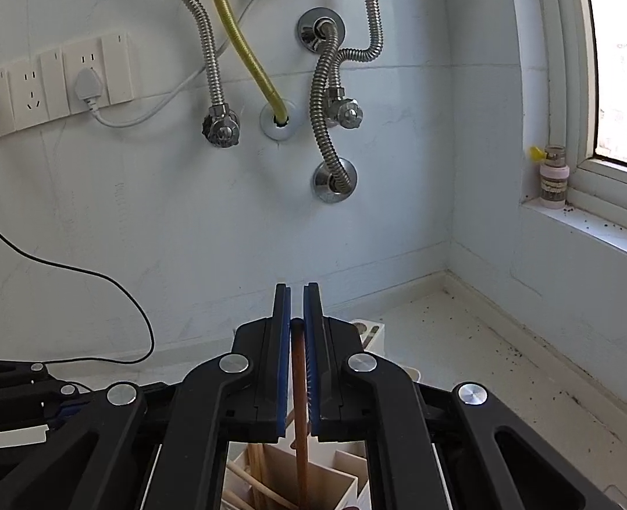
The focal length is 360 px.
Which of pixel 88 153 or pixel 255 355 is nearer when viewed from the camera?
pixel 255 355

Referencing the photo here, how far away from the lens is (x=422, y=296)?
2.090ft

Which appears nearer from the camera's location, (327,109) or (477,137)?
(327,109)

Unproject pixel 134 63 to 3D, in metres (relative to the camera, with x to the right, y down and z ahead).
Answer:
(-0.212, -0.221, 0.340)

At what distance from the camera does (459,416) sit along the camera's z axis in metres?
0.07

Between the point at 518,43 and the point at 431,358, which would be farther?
the point at 431,358

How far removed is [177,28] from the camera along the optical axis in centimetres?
33.9

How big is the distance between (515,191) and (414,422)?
47.0cm

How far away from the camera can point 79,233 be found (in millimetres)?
408

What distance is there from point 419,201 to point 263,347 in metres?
0.51

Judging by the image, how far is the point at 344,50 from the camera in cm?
37.6

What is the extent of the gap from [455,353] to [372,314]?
165 millimetres

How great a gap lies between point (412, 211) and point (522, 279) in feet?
0.69

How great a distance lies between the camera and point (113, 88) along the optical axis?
34.0 centimetres

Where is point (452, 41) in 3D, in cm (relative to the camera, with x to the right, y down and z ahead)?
(22.2, -32.1, 45.2)

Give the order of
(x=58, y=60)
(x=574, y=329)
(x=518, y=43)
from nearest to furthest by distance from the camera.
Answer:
1. (x=58, y=60)
2. (x=518, y=43)
3. (x=574, y=329)

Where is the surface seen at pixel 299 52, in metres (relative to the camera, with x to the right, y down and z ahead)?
(-0.016, -0.256, 0.402)

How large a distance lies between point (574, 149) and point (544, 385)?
0.33 meters

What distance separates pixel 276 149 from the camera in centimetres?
45.0

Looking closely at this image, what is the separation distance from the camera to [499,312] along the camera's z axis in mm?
516

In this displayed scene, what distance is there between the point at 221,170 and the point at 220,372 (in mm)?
394

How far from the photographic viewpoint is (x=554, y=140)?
404 mm

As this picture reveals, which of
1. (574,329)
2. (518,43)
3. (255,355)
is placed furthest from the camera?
(574,329)
